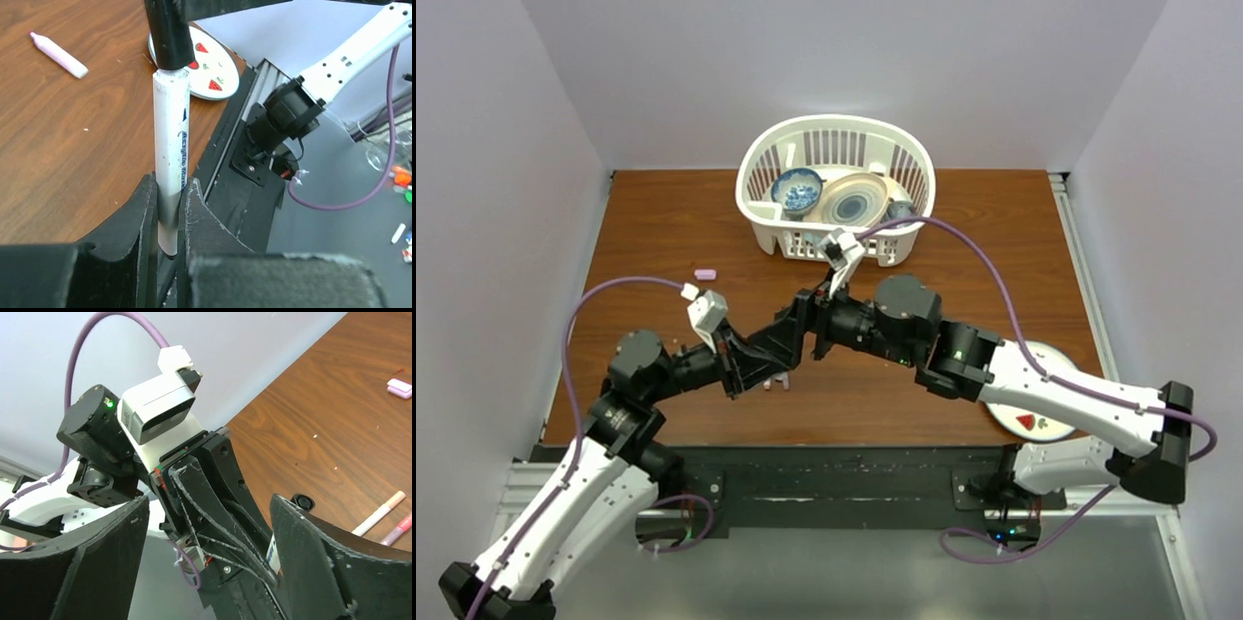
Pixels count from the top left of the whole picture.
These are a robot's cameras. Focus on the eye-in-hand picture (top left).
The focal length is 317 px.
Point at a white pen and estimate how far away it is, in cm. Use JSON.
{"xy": [171, 137], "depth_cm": 11.1}
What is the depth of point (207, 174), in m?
0.500
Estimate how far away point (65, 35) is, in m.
0.516
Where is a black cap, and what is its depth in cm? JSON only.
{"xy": [166, 14], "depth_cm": 9.0}
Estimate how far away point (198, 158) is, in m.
0.508
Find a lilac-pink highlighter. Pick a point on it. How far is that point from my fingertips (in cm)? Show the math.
Where the fingertips would meet: pixel (171, 182), depth ≈ 14.8 cm
Lilac-pink highlighter: pixel (58, 55), depth ≈ 46.7 cm
Forward = object depth − fingertip depth = 46.7 − 14.8 = 31.9 cm
Right of the fingertips ≈ -18.6 cm
Down from the fingertips ≈ -13.6 cm
Total distance = √(forward² + right² + down²) = √(31.9² + (-18.6)² + (-13.6)²) = 39.4 cm
